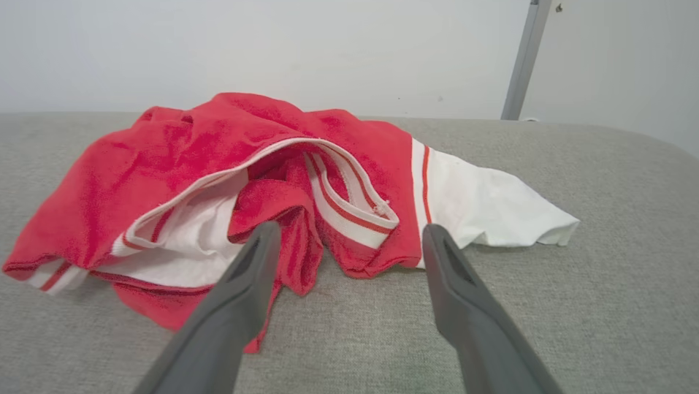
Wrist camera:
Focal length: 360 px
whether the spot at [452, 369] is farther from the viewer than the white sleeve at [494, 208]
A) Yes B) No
B
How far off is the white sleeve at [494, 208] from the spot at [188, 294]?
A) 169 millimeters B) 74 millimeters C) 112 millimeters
A
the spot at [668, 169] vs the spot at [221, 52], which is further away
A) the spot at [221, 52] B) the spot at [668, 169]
A
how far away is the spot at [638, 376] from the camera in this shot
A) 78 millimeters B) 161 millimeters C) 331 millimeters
B
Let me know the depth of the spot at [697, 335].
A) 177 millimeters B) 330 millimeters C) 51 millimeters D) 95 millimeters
A
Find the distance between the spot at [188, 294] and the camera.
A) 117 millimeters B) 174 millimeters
B
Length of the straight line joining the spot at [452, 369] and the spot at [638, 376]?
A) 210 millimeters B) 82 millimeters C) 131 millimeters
B
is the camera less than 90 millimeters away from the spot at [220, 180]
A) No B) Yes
A
